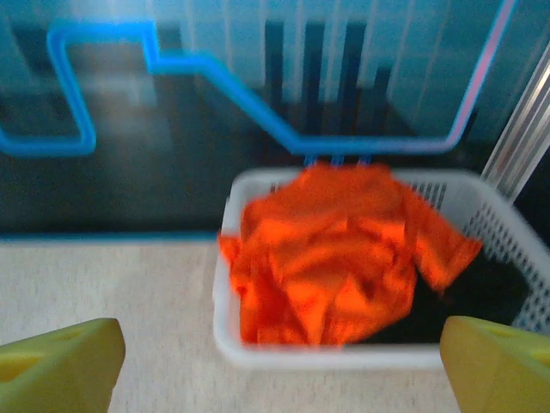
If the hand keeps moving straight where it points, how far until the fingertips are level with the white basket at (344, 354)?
0.127 meters
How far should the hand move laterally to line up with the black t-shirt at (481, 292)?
right 0.226 meters
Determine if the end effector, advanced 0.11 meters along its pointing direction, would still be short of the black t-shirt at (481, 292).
yes
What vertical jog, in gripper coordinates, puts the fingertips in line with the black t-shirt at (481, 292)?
down 0.174 meters
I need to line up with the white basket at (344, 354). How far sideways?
right 0.054 meters
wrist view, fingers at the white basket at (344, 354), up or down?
down
